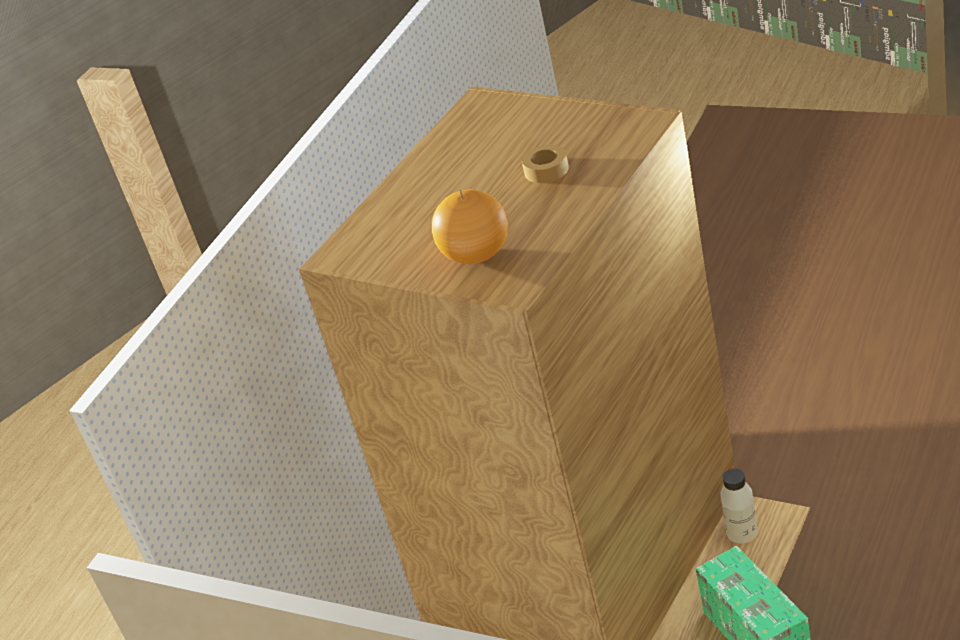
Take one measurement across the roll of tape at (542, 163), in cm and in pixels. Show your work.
Physical span ≈ 5.0 cm
Edges: (524, 168), (566, 158)
Span in the image = sqrt((566 - 524)^2 + (168 - 158)^2) = 43 px
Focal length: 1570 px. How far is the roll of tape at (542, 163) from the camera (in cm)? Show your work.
Depth = focal length * physical span / span in the image = 1570 * 5.0 / 43 = 182.6 cm
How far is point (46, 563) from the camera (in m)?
3.744
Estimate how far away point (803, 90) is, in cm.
467.0
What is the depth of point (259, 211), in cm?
231.6
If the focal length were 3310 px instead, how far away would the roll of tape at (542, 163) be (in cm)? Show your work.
Depth = focal length * physical span / span in the image = 3310 * 5.0 / 43 = 384.9 cm
